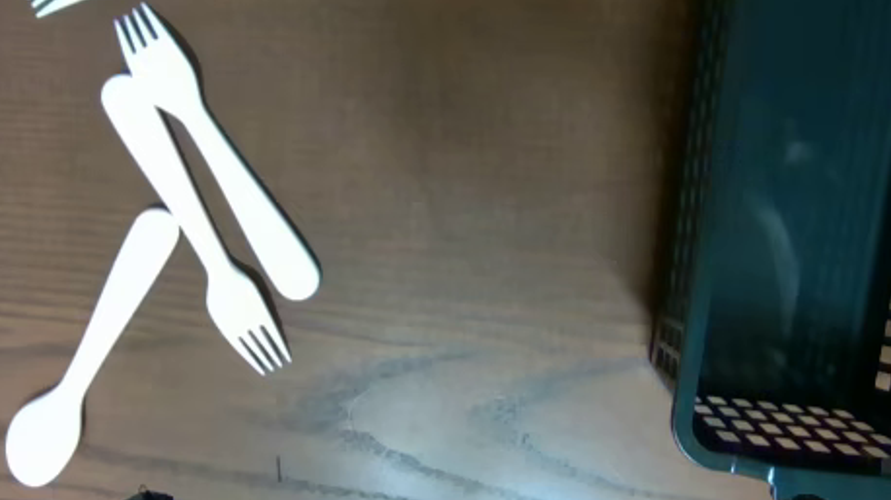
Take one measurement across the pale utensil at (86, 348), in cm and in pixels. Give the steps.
Real span ≈ 16.1 cm
Edges: (20, 481), (157, 208)
Span in pixels = √((157 - 20)² + (481 - 208)²) = 305 px
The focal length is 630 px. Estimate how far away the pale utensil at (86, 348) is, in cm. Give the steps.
Distance from the camera = focal length · real span / span in pixels = 630 · 16.1 / 305 = 33.3 cm
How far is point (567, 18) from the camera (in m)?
0.30
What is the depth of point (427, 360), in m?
0.32
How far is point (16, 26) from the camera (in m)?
0.30
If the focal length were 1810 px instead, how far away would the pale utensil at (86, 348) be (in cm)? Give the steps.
Distance from the camera = focal length · real span / span in pixels = 1810 · 16.1 / 305 = 95.5 cm
